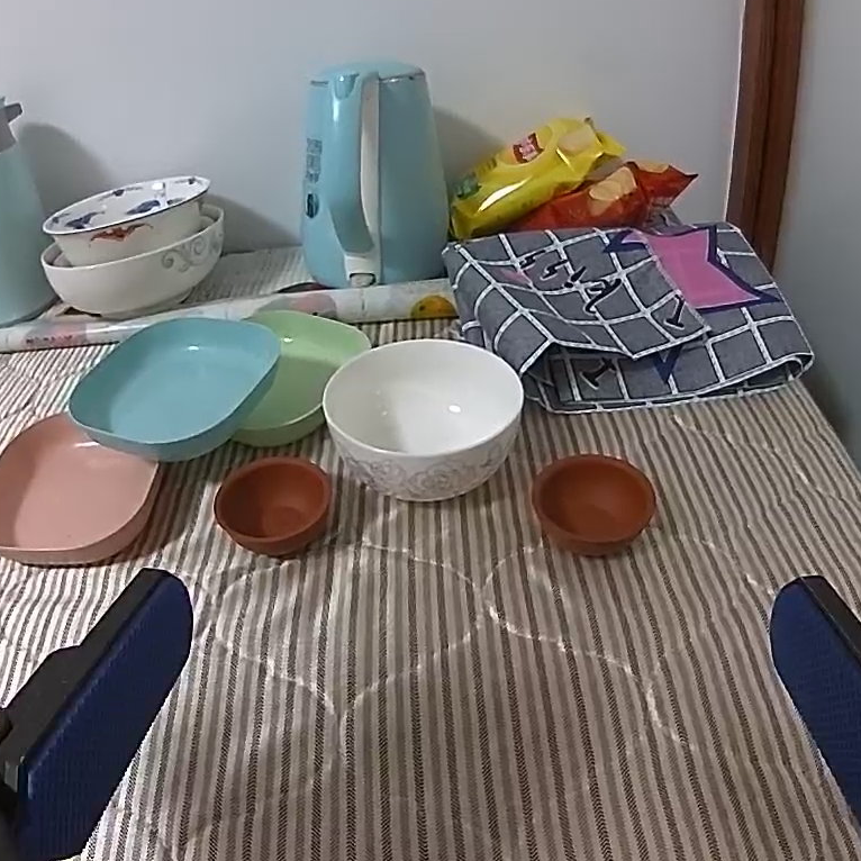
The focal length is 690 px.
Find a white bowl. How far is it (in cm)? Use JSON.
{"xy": [422, 418], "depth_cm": 46.1}
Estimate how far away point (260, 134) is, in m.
0.682
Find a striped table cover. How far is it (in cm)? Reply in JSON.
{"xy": [441, 753], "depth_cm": 28.8}
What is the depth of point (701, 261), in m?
0.559
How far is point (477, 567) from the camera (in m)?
0.382
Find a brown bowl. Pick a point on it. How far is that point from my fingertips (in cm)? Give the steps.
Where the fingertips would meet: pixel (489, 571), depth ~ 12.9 cm
Brown bowl: pixel (590, 505), depth ~ 40.9 cm
Ahead = object depth - fingertip depth = 40.9 - 12.9 = 28.0 cm
Right of the fingertips ~ 6.3 cm
Down from the fingertips ~ 3.8 cm
Distance = sqrt(ahead**2 + right**2 + down**2) = sqrt(28.0**2 + 6.3**2 + 3.8**2) = 29.0 cm
